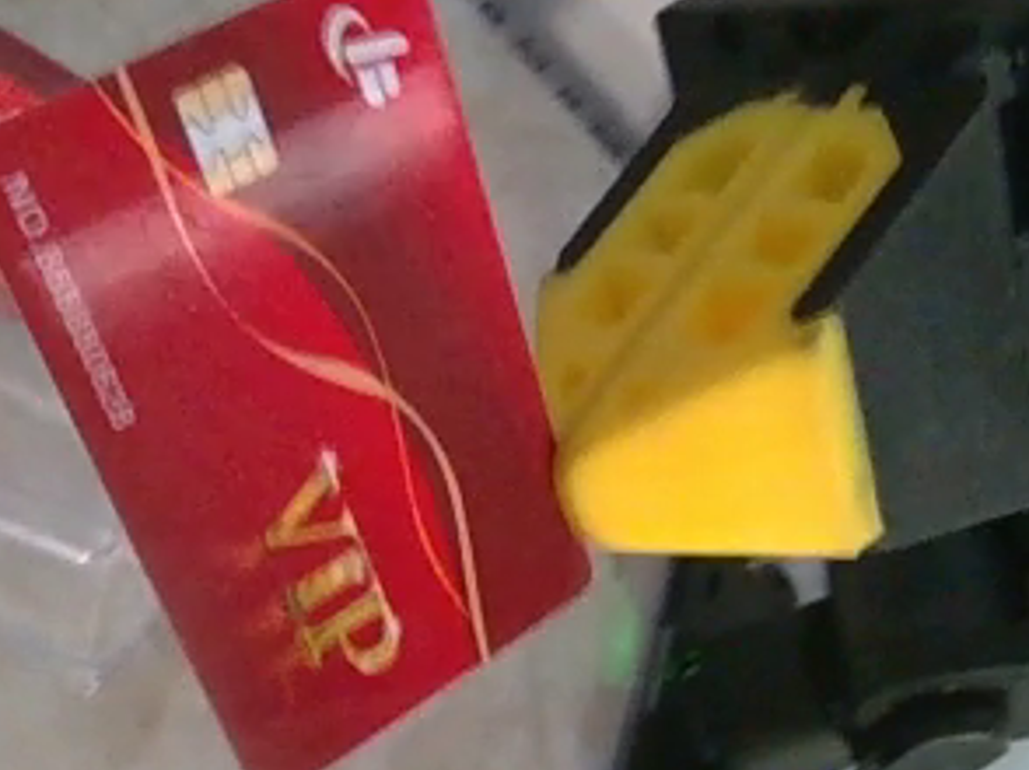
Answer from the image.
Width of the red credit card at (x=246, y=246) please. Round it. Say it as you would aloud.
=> five centimetres
